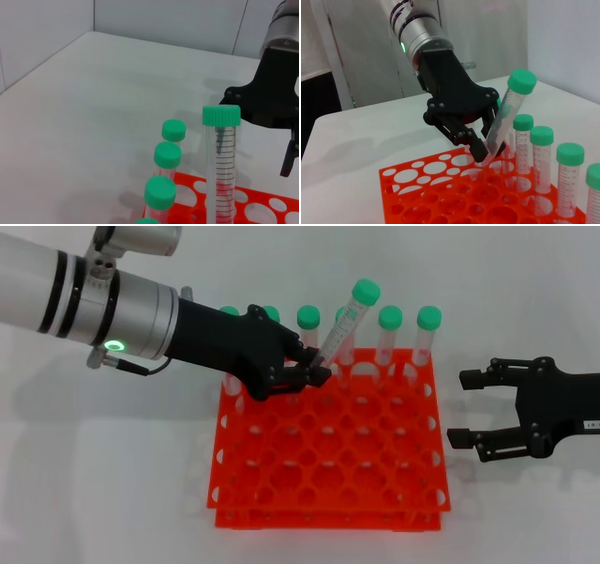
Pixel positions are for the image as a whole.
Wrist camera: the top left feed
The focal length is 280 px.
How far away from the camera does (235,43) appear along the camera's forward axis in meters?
0.745

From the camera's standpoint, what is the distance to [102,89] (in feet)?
1.717

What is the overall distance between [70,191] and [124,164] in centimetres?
7.7

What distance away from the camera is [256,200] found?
0.895 feet

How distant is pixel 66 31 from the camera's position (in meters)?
0.634

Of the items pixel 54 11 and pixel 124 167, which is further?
pixel 54 11

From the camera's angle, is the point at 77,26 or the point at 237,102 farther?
the point at 77,26

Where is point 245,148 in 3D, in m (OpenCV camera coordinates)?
(0.148, 0.053, 0.426)

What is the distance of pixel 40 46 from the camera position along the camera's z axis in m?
0.547

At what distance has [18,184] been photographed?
12.74 inches

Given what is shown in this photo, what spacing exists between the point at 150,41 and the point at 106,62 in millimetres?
187

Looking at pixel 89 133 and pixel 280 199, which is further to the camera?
pixel 89 133

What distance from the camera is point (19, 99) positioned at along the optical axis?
46.3 centimetres

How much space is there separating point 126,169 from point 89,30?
509mm

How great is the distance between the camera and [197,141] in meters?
0.426

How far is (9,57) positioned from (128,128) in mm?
228

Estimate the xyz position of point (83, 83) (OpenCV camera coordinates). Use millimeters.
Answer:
(-117, -55, 530)
